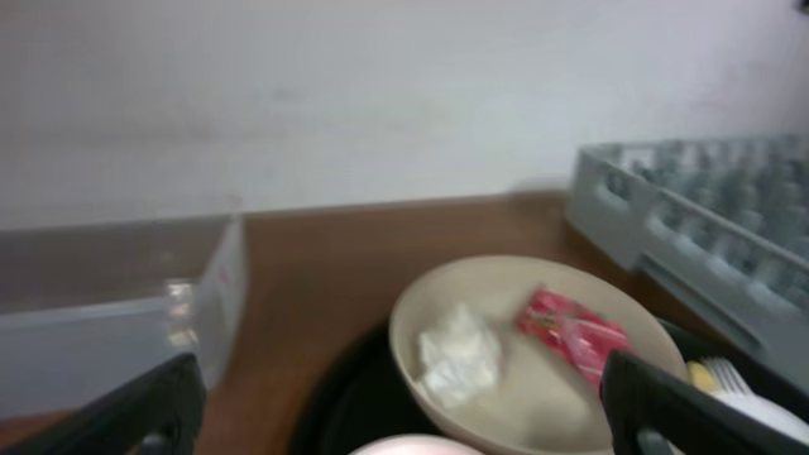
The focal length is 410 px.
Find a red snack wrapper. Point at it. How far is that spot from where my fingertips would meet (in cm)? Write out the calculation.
Where the fingertips would meet: at (400, 374), depth ≈ 9.5 cm
Red snack wrapper: at (554, 320), depth ≈ 34.8 cm
Ahead = object depth − fingertip depth = 34.8 − 9.5 = 25.3 cm
Right of the fingertips ≈ 12.8 cm
Down from the fingertips ≈ 4.4 cm
Total distance = √(ahead² + right² + down²) = √(25.3² + 12.8² + 4.4²) = 28.7 cm
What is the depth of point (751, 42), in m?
0.623
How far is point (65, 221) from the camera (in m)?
0.573
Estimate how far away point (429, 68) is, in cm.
56.4
